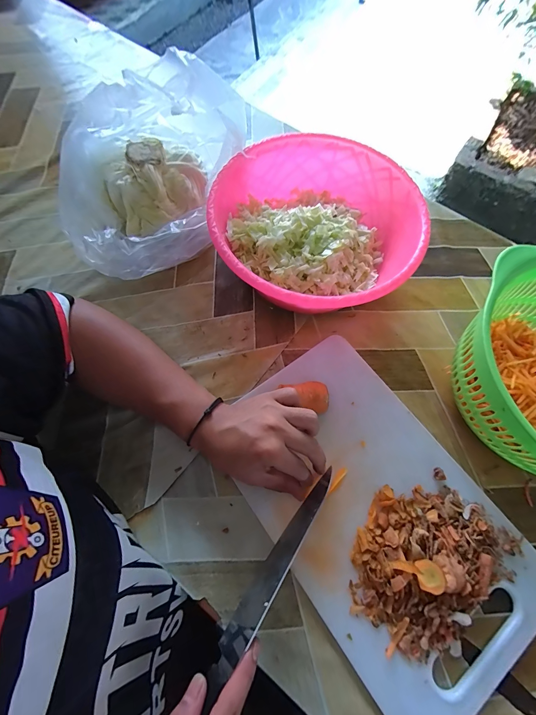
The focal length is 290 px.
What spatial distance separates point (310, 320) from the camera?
1.231 feet

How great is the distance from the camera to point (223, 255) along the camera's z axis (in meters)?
0.298

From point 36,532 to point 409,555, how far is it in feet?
0.967

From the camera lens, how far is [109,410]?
323mm

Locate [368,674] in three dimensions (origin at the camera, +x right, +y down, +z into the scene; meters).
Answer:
(0.084, 0.266, 0.246)

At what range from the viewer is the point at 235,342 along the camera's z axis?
360 millimetres

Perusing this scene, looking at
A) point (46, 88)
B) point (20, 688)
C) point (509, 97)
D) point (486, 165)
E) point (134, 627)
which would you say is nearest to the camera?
point (20, 688)

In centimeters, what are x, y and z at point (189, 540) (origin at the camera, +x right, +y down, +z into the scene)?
(-7.7, 17.8, 28.6)

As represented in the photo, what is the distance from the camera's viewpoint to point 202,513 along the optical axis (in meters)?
0.294

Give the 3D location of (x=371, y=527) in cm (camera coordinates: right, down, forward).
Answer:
(10.1, 16.6, 28.6)

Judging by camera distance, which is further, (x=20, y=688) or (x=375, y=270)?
(x=375, y=270)

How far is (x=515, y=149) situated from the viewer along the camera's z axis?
1.594 m

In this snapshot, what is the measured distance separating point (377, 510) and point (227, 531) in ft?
0.495

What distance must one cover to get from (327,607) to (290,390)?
197 mm

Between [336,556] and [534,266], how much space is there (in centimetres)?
32.7

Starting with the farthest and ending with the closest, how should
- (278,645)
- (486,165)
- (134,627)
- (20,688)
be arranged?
(486,165) → (278,645) → (134,627) → (20,688)

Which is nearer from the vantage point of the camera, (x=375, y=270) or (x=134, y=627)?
(x=134, y=627)

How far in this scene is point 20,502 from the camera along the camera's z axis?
176 mm

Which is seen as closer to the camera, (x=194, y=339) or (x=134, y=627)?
(x=134, y=627)

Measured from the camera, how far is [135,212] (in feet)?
1.149

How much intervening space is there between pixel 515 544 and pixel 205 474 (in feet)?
1.030

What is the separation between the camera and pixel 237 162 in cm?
34.8

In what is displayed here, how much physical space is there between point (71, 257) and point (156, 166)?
0.536 ft
